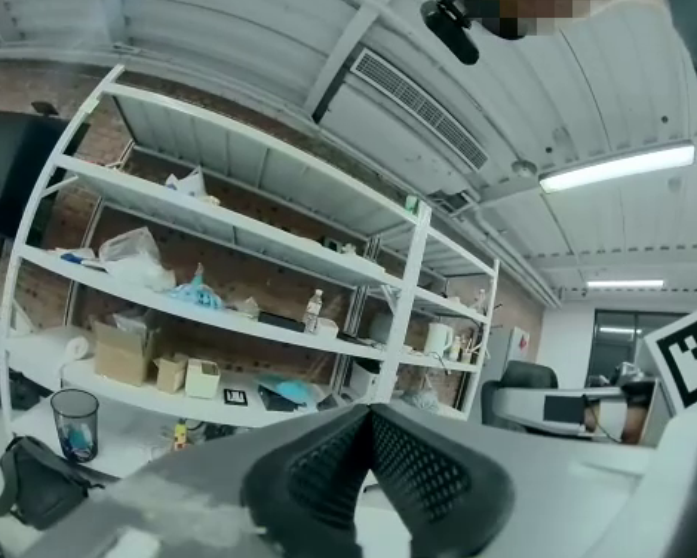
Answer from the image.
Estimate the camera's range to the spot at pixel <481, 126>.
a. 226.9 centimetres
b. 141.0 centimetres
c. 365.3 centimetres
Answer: b
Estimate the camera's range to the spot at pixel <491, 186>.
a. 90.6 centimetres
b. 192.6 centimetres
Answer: b
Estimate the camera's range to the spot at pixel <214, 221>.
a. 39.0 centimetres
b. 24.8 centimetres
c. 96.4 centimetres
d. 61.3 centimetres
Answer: c
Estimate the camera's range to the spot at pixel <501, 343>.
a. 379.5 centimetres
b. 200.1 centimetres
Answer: b
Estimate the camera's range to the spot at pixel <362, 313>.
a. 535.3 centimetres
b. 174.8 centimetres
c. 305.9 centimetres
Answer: b
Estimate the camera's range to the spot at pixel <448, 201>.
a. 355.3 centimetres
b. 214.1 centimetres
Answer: b
